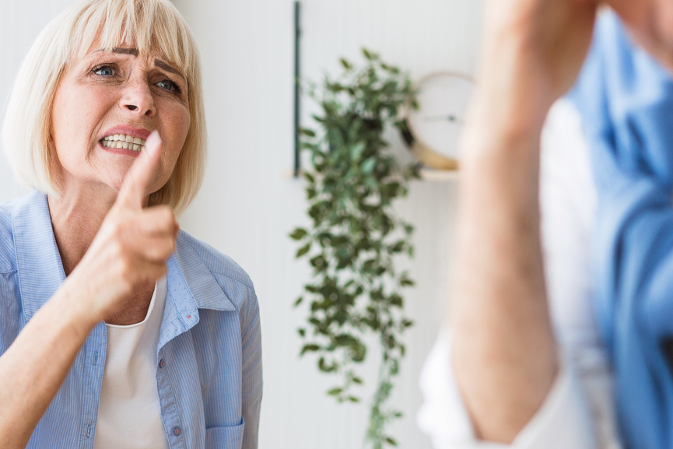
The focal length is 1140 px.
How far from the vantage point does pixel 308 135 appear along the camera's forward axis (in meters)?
2.94

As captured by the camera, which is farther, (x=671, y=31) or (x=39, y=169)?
(x=39, y=169)

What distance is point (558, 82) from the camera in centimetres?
79

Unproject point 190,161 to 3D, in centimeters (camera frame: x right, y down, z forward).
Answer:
(-24, -10, 187)

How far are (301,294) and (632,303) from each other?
2.40 m

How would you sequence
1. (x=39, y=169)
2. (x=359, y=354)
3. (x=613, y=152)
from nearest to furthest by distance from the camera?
1. (x=613, y=152)
2. (x=39, y=169)
3. (x=359, y=354)

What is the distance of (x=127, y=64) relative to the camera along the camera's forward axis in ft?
5.68

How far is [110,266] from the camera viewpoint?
135cm

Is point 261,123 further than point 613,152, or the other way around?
point 261,123

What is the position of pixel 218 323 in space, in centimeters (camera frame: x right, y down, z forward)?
(-18, 15, 171)

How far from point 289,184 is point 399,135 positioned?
1.09 ft

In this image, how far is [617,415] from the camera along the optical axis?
803mm

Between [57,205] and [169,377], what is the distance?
316mm

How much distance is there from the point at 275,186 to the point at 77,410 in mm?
1657

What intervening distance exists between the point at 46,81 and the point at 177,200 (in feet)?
0.93

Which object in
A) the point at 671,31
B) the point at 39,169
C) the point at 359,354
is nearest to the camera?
the point at 671,31

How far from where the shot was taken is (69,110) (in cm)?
169

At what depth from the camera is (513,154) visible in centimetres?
75

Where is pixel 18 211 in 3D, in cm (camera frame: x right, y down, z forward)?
(-46, -2, 168)

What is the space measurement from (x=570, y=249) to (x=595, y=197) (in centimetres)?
4

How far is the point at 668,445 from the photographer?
2.55 ft

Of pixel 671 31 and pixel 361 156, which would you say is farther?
pixel 361 156

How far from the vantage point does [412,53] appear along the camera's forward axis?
10.4 ft
